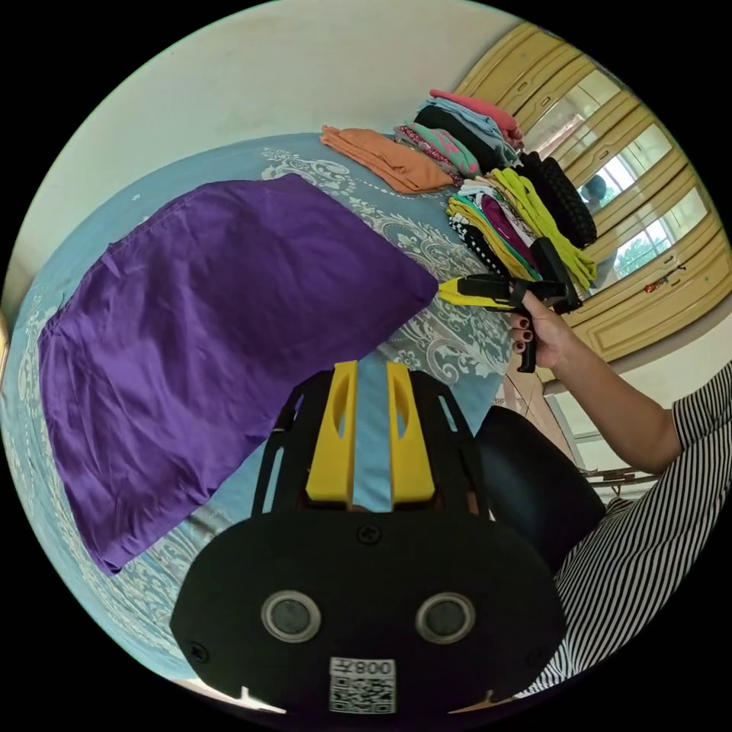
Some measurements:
Seen from the camera, pixel (226,524) lies at a depth of 0.223 meters.
Along the camera's viewing axis, pixel (520,486) is 0.361 meters out.
In this image, the depth of pixel (222,267) is roughly 0.299 meters.
The Euclidean distance from pixel (235,317) to pixel (226,524) measures 0.307 meters.
Checking pixel (235,317) against pixel (338,213), the farther from the camera turns out to be pixel (338,213).
Depth comparison of pixel (484,210) and pixel (254,444): the farther is pixel (484,210).
